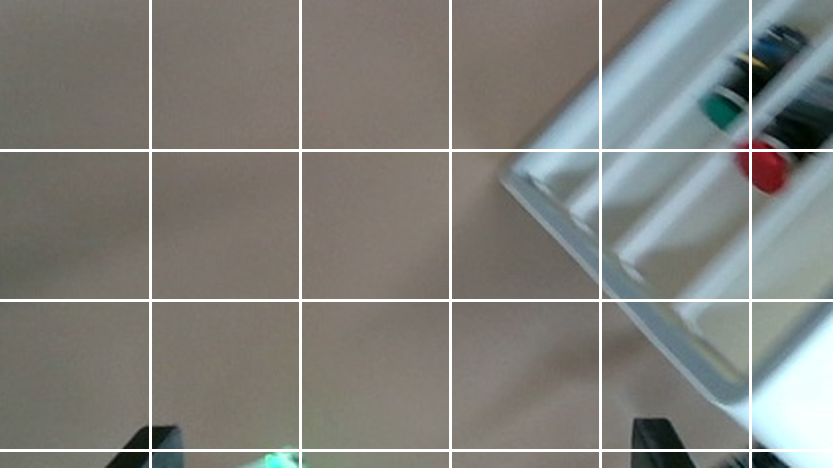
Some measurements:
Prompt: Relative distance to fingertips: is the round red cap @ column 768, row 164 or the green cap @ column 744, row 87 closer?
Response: round red cap

